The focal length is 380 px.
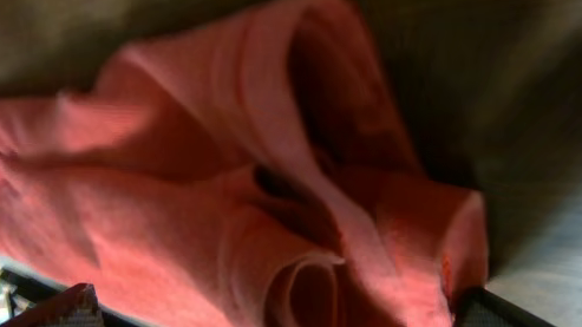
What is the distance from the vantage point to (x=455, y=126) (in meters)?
0.067

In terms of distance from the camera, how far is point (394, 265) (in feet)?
0.248

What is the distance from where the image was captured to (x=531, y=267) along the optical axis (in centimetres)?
8.3

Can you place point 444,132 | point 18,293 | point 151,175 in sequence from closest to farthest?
point 444,132
point 151,175
point 18,293

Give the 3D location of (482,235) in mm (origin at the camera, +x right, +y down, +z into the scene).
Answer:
(39, 15, 78)

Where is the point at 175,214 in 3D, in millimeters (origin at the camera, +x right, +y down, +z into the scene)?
(-27, 12, 88)

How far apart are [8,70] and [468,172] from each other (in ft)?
0.462

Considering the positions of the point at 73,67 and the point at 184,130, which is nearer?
the point at 184,130

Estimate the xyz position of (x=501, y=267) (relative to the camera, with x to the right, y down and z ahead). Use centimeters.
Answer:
(4.7, 2.3, 8.7)

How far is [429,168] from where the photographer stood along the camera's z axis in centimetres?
7.6

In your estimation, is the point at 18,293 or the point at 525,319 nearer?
the point at 525,319

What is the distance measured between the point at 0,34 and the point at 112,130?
0.182 ft

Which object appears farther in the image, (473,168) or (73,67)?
(73,67)

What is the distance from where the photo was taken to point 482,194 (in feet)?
0.244

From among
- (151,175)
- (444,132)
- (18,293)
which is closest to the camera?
(444,132)

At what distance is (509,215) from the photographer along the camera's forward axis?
7.5cm

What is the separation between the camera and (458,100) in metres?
0.063

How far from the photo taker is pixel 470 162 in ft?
0.232

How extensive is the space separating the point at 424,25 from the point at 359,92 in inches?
0.58

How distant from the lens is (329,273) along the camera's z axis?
0.265 ft

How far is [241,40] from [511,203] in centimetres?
5.8

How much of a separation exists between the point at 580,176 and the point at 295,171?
1.87 inches

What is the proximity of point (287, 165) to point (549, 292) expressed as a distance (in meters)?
0.066
